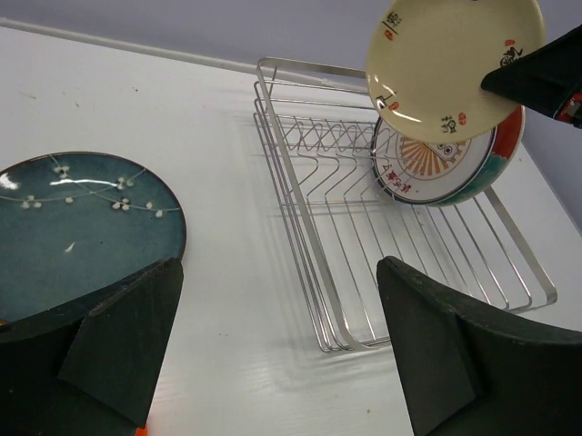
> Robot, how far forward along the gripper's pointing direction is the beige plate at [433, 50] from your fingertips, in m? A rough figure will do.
about 0.25 metres
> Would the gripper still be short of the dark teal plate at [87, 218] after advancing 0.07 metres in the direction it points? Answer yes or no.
yes
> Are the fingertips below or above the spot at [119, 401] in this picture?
above
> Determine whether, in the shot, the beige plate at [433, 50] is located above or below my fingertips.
above
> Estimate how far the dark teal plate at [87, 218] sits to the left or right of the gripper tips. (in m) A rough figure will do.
0.22 metres to the left
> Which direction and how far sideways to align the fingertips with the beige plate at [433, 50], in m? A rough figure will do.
0.14 metres to the right
